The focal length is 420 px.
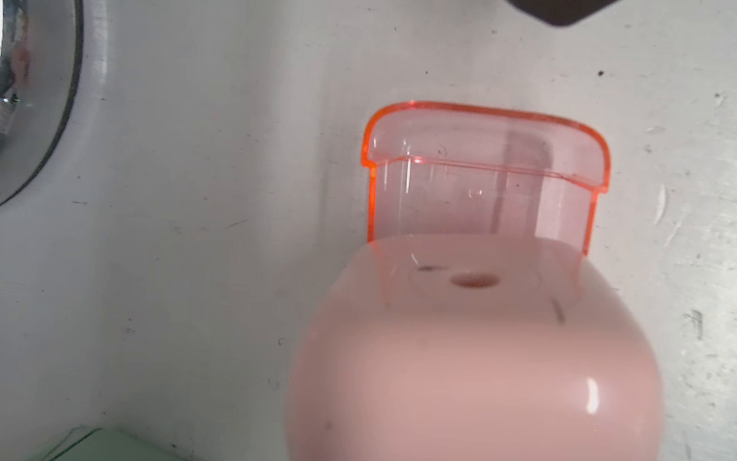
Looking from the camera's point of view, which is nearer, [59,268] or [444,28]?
[444,28]

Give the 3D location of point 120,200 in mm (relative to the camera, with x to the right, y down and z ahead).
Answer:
(-90, -11, 173)

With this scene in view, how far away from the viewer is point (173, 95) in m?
0.158

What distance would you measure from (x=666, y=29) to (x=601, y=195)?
4.9 centimetres

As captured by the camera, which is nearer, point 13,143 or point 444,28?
point 444,28

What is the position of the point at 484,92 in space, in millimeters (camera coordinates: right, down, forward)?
(37, -40, 125)

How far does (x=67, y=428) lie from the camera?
0.671ft

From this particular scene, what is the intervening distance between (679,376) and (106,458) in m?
0.203

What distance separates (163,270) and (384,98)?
0.104 m

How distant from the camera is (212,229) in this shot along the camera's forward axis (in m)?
0.165

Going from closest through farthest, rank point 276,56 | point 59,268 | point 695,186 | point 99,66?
point 695,186 < point 276,56 < point 99,66 < point 59,268

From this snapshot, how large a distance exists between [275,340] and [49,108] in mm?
114

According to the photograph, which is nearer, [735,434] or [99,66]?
[735,434]

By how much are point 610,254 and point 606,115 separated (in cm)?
4.1

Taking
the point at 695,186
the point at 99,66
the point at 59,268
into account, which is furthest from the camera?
the point at 59,268

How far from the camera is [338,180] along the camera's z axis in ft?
0.479

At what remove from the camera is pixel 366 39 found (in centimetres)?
13.3

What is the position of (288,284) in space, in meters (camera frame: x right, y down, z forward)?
(-0.027, 0.018, 0.160)

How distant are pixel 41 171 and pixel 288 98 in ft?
0.340

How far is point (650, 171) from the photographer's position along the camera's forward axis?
0.381 feet

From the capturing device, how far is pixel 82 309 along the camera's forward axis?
18.9 cm

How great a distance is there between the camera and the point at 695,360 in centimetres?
12.4

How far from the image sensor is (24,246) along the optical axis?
191mm
